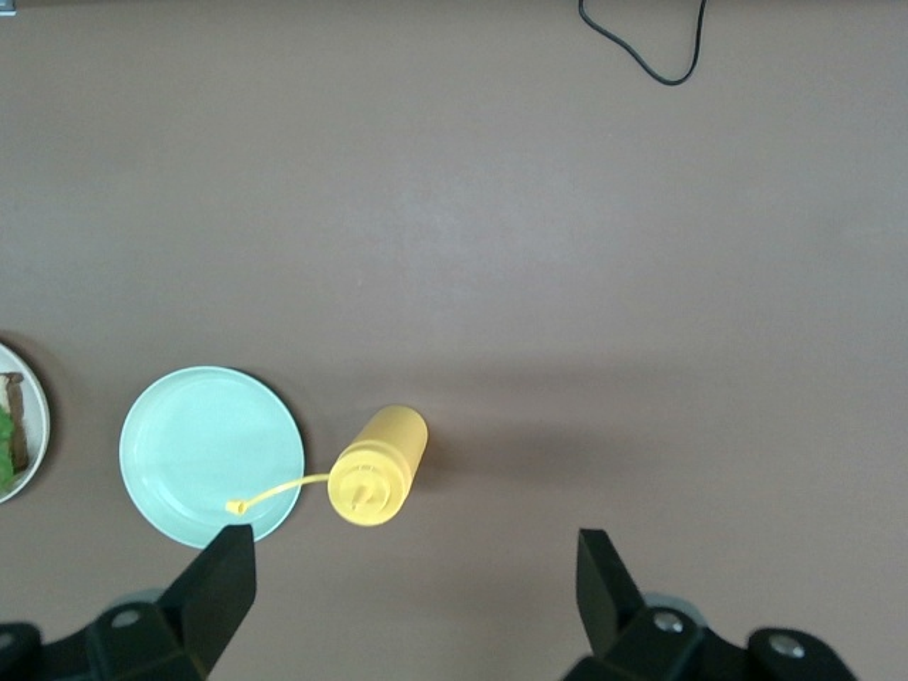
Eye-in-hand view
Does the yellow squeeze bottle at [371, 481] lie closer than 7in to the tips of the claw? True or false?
false
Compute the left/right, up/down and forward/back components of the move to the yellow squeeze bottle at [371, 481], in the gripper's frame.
2.1in left, 3.0in down, 9.7in forward
